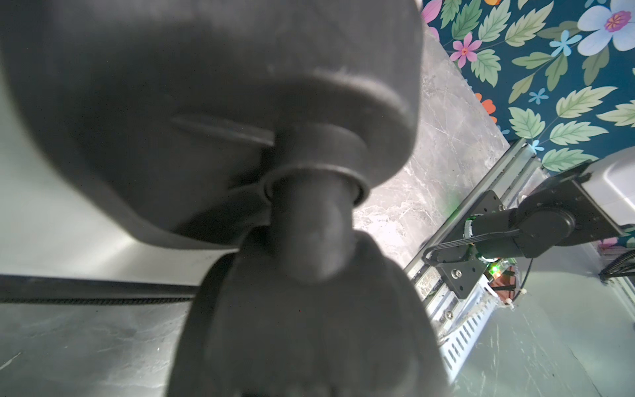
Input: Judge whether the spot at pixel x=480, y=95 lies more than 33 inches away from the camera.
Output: No.
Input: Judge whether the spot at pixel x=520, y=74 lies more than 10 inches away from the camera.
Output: Yes.
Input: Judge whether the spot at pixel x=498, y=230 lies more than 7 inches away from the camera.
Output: Yes.
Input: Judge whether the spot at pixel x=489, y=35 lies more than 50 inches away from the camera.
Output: No.
